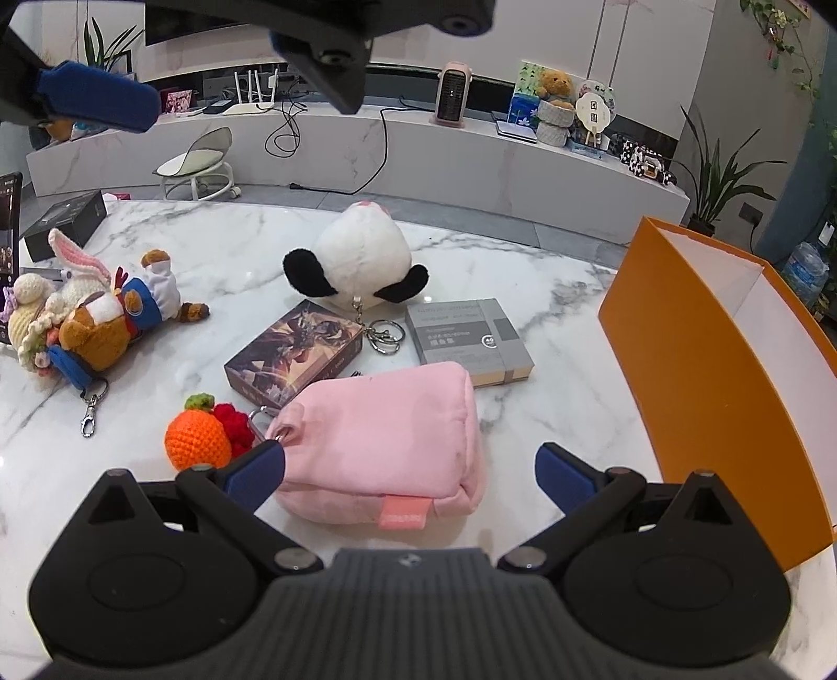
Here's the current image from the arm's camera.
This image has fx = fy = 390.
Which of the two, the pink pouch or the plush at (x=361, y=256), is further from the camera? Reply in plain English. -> Depth comparison of the pink pouch and the plush at (x=361, y=256): the farther is the plush.
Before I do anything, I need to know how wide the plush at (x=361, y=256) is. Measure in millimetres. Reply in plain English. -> The width of the plush at (x=361, y=256) is 85 mm.
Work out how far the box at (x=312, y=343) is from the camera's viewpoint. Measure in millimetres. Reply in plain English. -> The box at (x=312, y=343) sits 264 mm from the camera.
